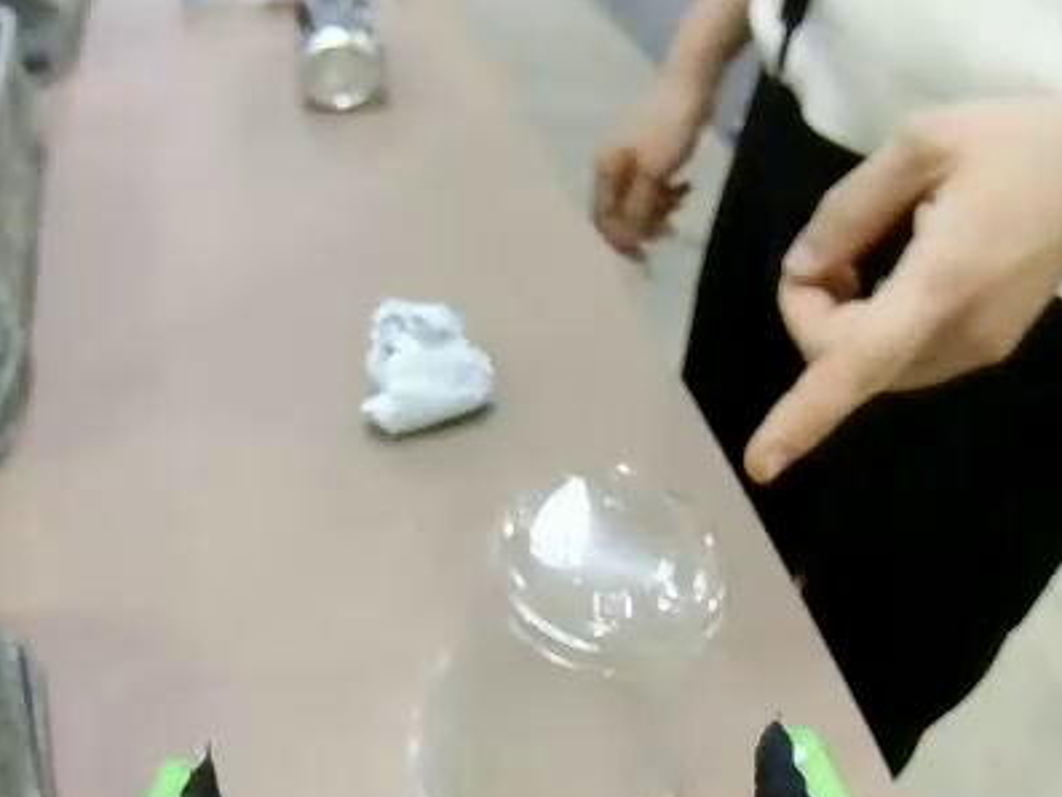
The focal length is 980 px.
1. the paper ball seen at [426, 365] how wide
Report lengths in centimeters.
4.9
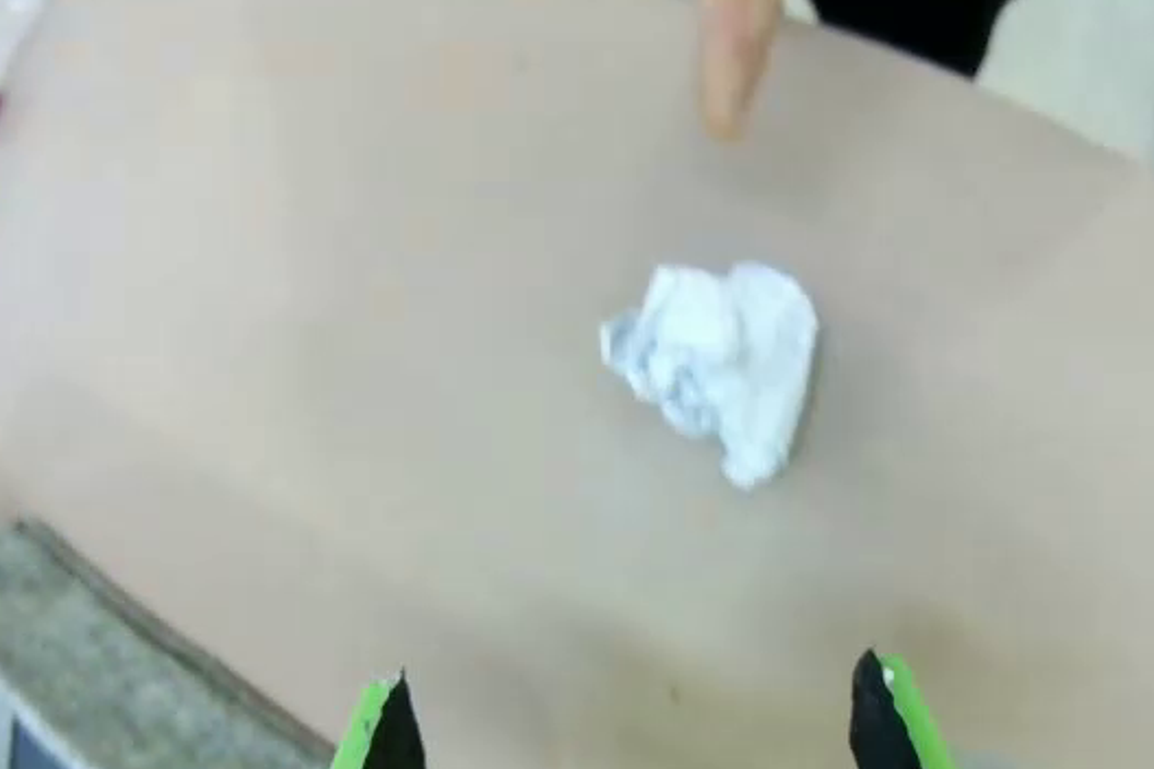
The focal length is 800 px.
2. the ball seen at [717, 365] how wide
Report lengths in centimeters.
5.3
